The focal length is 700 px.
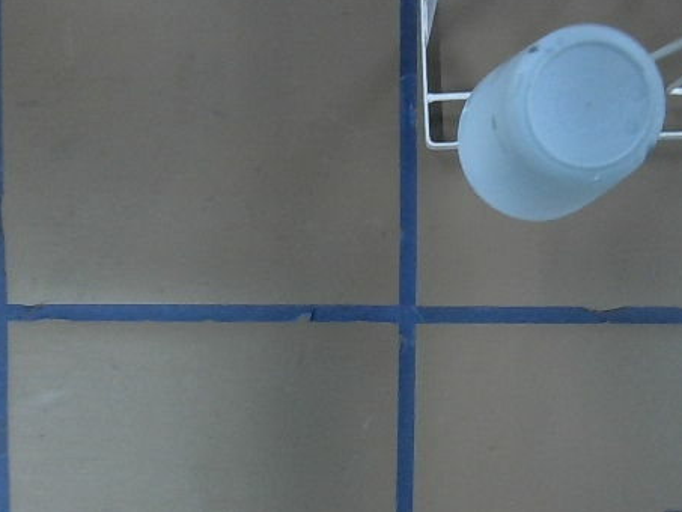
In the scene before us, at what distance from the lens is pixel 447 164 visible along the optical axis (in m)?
0.398

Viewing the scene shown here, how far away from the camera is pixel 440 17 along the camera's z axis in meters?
0.396

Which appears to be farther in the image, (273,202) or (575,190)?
(273,202)

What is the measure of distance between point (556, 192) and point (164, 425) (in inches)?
10.73

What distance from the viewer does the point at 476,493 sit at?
402 millimetres

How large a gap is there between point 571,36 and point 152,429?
31.5cm

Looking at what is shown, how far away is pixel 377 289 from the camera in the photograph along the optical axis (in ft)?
1.324

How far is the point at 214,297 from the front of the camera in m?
0.411

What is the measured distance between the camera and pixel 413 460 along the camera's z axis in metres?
0.404

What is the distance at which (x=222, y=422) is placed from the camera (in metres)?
0.413

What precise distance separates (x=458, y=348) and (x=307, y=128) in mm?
154

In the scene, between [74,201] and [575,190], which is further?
[74,201]

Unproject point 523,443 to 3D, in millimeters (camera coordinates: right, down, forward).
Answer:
(107, 110, 399)

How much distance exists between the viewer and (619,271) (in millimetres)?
392

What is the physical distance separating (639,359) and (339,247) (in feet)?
0.612

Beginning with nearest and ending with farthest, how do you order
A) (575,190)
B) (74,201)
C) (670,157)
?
1. (575,190)
2. (670,157)
3. (74,201)

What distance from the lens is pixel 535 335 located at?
0.397 meters

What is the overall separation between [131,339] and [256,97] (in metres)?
0.158

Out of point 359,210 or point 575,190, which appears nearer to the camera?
point 575,190

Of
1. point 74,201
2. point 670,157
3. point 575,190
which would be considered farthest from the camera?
point 74,201

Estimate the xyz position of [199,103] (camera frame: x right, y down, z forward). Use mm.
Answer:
(-80, -87, 409)

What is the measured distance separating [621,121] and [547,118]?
0.026 metres

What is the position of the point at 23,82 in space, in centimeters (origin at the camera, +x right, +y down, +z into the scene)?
(-18.1, -9.9, 41.6)
